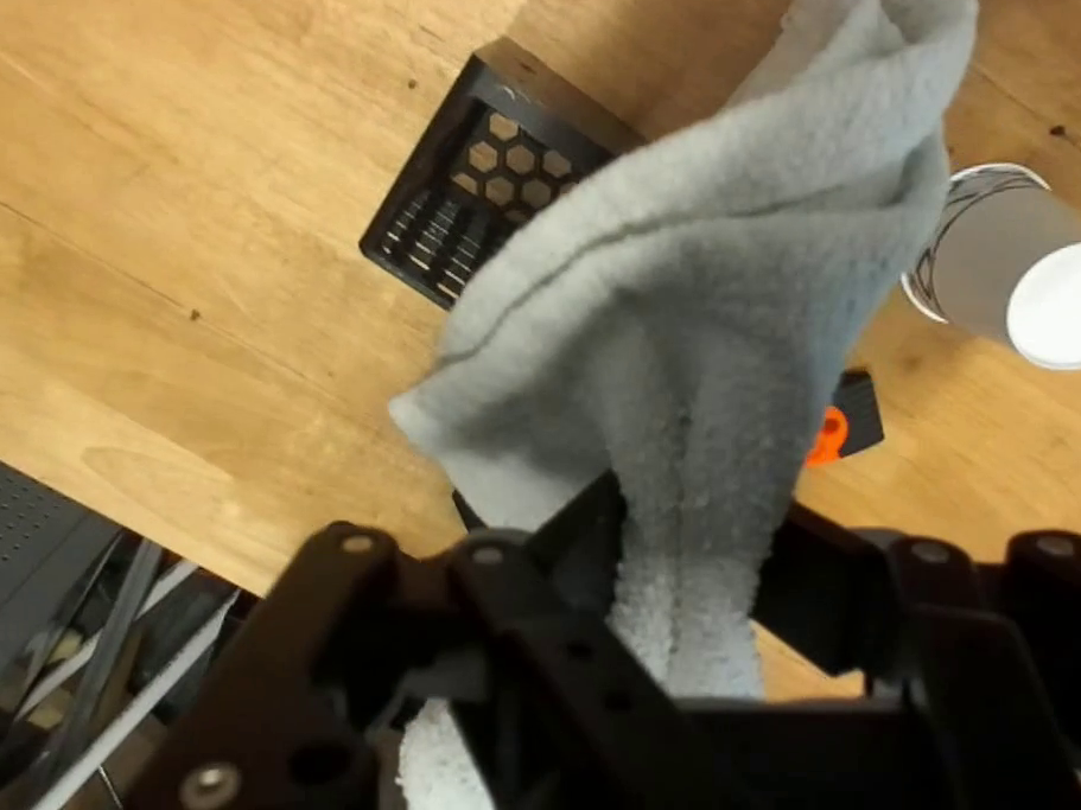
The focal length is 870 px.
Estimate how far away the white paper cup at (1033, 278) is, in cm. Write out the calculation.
Actual span ≈ 6.1 cm
Opposite edges: (1001, 342), (1069, 209)
Span in pixels = sqrt((1069 - 1001)^2 + (342 - 209)^2) = 149 px
Distance = focal length * actual span / span in pixels = 870 * 6.1 / 149 = 35.6 cm
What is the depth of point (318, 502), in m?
0.508
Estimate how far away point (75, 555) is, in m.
1.226
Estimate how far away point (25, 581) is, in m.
1.146
